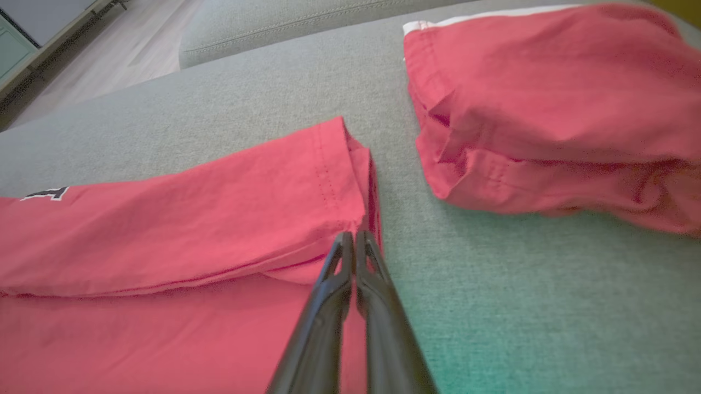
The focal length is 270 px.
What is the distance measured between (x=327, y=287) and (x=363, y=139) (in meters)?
0.116

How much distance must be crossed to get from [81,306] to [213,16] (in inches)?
19.93

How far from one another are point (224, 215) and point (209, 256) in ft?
0.067

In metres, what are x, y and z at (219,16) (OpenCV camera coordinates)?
(-0.219, -0.340, 0.440)

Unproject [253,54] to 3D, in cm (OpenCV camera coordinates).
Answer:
(-10.4, -17.7, 28.6)

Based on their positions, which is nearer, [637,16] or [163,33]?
[637,16]

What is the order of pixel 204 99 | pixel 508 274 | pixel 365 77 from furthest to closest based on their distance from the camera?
pixel 204 99
pixel 365 77
pixel 508 274

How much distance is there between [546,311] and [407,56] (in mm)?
159

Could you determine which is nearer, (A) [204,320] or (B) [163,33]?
(A) [204,320]

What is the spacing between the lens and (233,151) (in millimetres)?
187

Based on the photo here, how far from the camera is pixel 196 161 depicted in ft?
0.622

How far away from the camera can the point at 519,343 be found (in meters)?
0.103

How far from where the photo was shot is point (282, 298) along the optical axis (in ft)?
0.398

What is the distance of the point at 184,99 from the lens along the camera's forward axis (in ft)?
0.811

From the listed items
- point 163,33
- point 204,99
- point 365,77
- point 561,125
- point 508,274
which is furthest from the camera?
point 163,33

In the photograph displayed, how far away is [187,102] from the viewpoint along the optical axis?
0.243 m

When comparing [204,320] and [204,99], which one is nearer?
[204,320]

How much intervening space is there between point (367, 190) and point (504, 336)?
0.270 ft

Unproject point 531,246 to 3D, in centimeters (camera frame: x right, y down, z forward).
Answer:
(8.1, 1.3, 11.9)

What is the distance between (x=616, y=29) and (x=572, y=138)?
0.312ft

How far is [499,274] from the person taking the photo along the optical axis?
11.6 centimetres

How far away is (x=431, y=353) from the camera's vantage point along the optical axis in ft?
0.353

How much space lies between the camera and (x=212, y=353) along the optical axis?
0.116m
